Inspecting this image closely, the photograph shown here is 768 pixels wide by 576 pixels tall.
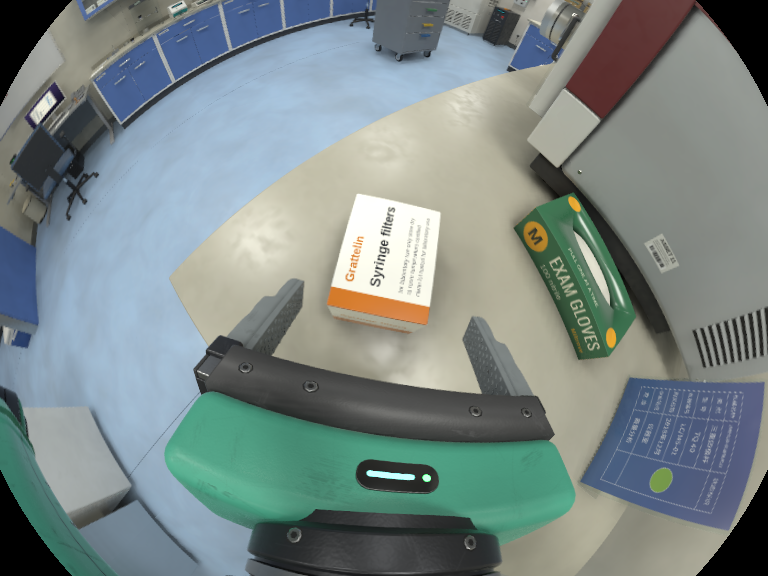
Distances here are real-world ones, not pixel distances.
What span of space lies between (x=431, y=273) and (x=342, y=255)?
0.08 meters

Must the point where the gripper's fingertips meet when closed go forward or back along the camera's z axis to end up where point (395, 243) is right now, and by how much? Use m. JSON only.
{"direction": "forward", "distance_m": 0.075}

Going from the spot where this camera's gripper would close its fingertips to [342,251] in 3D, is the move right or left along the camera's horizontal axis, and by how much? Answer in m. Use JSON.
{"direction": "left", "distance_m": 0.040}

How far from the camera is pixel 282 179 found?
0.33 metres

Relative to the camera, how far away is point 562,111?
0.24 metres

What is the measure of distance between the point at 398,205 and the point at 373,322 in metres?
0.12

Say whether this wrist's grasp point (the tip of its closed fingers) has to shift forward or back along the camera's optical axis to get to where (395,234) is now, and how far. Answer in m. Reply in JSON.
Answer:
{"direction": "forward", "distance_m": 0.078}

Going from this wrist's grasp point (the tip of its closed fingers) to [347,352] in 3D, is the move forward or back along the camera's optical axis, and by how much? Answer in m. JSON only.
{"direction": "forward", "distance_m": 0.115}

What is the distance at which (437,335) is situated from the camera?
0.971 ft

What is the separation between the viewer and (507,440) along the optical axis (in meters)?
0.06

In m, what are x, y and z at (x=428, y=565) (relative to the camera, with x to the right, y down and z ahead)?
(0.007, 0.045, 0.023)

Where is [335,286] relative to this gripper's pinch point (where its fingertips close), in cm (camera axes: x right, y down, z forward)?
(-4.5, -1.7, 5.8)

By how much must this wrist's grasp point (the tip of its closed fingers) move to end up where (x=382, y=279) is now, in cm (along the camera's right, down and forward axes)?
(-0.3, -2.3, 6.4)

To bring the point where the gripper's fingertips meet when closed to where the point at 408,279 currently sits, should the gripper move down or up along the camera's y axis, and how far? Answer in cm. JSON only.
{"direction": "up", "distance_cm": 2.3}

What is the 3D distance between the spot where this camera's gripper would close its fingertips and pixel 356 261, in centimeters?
8.2

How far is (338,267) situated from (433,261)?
8.9cm

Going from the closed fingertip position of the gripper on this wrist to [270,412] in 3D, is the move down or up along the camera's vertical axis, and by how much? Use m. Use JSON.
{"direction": "down", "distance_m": 0.016}

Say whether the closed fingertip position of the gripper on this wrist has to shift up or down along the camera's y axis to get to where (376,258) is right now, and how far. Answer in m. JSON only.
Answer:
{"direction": "up", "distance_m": 0.042}

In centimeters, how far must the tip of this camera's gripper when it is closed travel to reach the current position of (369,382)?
9.1

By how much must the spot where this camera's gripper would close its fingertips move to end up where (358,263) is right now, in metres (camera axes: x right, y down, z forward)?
(-0.025, -0.038, 0.066)
